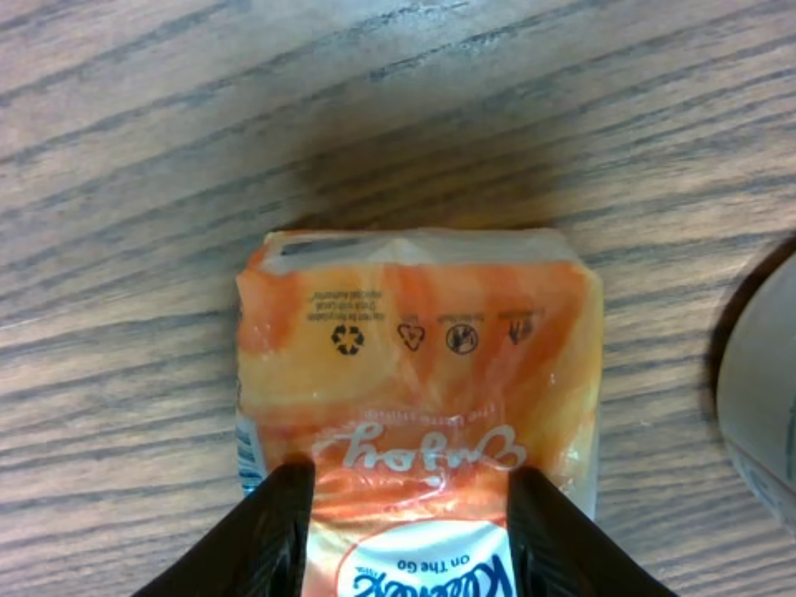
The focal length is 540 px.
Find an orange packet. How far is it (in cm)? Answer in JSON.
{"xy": [420, 332], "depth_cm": 8.2}
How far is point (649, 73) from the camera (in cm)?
8.9
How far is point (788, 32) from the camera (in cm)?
8.7
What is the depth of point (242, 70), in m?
0.088
